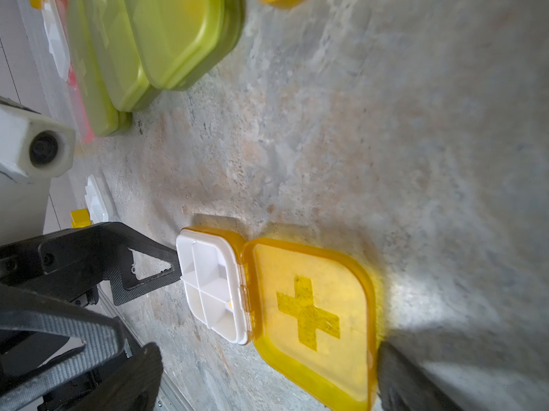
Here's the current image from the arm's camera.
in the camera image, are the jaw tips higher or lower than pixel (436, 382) higher
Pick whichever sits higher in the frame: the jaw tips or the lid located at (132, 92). the lid located at (132, 92)
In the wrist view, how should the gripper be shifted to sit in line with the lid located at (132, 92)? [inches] 3.6 inches left, then 3.5 inches up
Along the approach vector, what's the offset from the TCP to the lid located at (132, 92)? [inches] around 4.5 inches
